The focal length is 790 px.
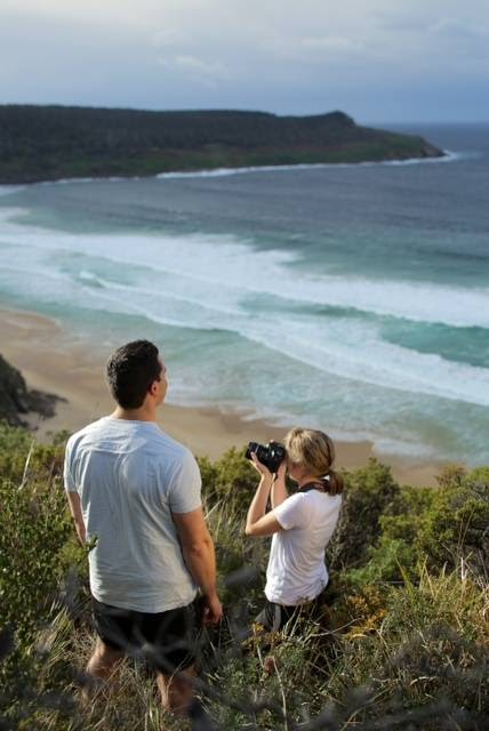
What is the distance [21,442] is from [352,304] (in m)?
14.7

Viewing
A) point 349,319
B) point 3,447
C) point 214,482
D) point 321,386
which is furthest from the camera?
point 349,319

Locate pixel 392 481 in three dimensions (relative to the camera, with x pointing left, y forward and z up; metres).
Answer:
(-1.31, 7.00, -1.02)

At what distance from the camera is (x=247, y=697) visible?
3.14 metres

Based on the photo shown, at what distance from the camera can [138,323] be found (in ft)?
67.7

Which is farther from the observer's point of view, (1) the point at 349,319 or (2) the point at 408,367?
(1) the point at 349,319

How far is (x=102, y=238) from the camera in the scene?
3456 cm

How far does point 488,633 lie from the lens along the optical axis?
3590mm

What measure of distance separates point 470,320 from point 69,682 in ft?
61.2

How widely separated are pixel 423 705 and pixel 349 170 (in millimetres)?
77292

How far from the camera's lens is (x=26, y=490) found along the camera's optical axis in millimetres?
4914

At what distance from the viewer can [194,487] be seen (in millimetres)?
3107

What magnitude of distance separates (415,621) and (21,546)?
177 cm

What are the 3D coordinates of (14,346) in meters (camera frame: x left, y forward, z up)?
(5.56, 19.19, 0.46)

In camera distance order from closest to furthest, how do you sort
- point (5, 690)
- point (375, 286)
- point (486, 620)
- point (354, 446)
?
point (5, 690) → point (486, 620) → point (354, 446) → point (375, 286)

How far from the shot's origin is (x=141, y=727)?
316 centimetres

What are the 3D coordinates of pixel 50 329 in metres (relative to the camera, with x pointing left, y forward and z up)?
(5.01, 20.55, 0.93)

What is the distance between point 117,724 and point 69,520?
4.98ft

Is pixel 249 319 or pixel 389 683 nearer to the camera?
pixel 389 683

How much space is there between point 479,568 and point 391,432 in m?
9.38

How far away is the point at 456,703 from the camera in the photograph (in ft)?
10.4

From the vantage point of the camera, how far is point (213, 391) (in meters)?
16.0
